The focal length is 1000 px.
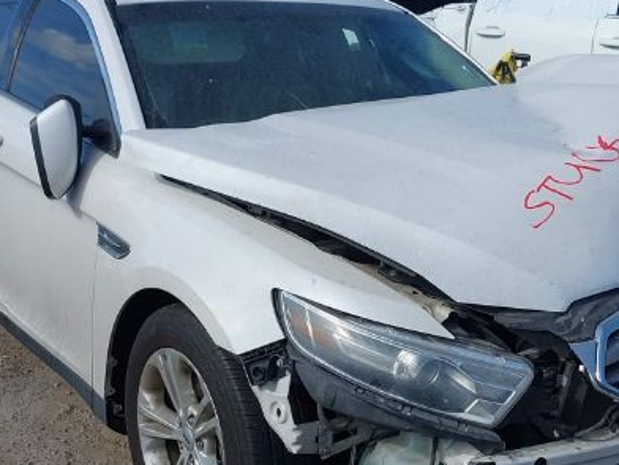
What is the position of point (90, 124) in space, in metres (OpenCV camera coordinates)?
(-0.76, -0.37, 3.53)

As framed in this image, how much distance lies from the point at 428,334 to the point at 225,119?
1.34 meters

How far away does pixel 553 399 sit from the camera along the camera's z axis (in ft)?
8.62

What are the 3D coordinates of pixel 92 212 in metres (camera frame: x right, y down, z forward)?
(-0.73, -0.06, 3.38)

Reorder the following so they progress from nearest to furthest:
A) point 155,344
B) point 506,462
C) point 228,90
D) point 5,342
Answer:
point 506,462
point 155,344
point 228,90
point 5,342

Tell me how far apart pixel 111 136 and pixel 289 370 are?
123cm

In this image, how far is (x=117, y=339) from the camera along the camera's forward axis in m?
3.29

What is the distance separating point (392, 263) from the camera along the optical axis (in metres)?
2.69

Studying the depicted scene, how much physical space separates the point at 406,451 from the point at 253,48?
1.87 meters

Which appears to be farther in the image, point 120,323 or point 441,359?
point 120,323

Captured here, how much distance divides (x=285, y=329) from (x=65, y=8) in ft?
6.58

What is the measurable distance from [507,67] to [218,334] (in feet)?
16.7

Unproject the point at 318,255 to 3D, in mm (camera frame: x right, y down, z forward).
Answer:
(25, 65, 2790)

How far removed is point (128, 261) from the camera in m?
3.15

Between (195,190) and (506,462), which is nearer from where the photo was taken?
(506,462)

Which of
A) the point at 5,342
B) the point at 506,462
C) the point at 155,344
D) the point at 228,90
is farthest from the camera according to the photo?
the point at 5,342

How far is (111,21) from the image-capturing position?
12.2 ft

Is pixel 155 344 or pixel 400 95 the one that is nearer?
pixel 155 344

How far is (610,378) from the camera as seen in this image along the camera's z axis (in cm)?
263

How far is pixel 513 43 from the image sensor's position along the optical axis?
25.2ft

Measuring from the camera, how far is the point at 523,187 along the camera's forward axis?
2.85 meters

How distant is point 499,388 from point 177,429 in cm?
107

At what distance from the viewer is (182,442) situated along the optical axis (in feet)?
10.0
